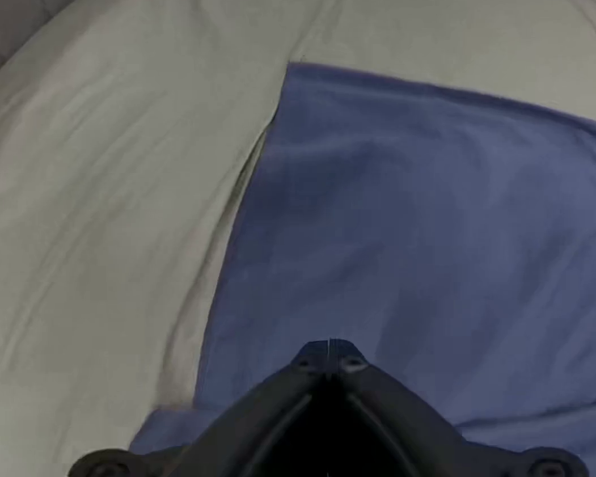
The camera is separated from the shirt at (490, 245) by 0.185 meters.
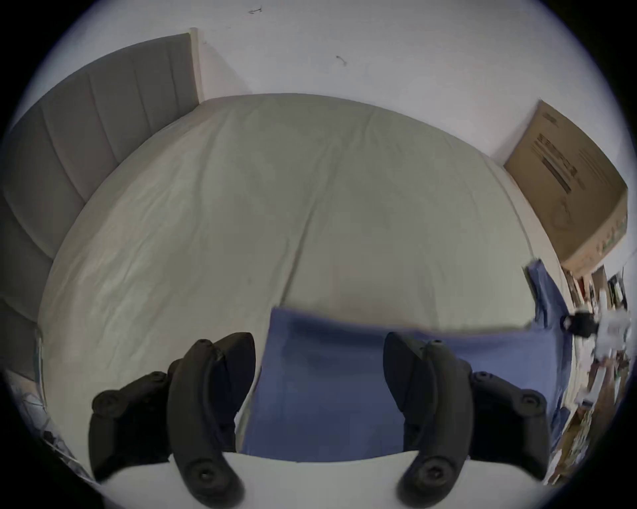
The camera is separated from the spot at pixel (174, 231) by 0.181 meters.
